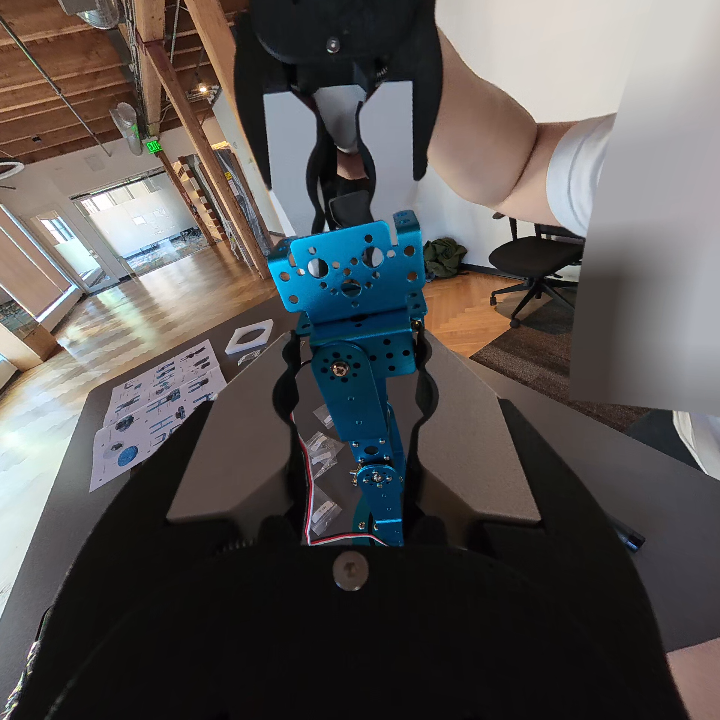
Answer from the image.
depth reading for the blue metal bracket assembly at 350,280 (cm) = 12
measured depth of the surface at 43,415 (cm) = 340
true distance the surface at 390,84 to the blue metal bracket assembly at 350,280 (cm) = 10
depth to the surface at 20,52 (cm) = 376
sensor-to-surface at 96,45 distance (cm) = 400
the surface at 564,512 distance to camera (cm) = 6
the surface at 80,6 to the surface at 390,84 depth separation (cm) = 215
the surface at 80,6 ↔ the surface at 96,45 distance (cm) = 266
